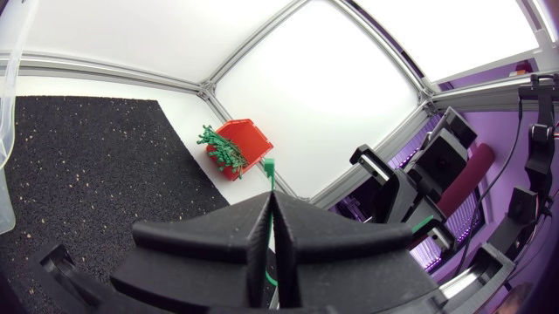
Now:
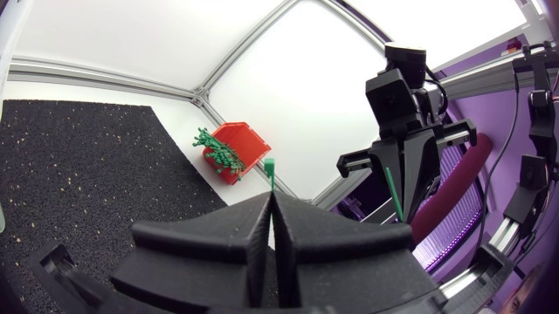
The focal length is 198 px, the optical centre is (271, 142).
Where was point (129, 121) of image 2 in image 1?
[135, 116]
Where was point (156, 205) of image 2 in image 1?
[160, 201]
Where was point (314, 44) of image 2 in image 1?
[323, 45]
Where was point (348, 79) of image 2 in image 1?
[354, 82]
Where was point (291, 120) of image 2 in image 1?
[295, 119]
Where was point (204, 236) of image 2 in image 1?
on the gripper
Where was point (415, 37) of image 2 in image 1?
[425, 46]
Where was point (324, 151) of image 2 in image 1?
[325, 151]
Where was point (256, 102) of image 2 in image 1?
[262, 99]
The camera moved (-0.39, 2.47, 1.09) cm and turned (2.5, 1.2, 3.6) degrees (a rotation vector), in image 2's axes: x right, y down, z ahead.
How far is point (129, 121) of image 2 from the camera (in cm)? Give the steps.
Same point in image 1: (135, 116)
Lens distortion: too large to triangulate
Estimated depth ≈ 38.0 cm
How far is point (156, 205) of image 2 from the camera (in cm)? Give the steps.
Same point in image 1: (160, 201)
Lens distortion: too large to triangulate
Estimated depth ≈ 29.3 cm
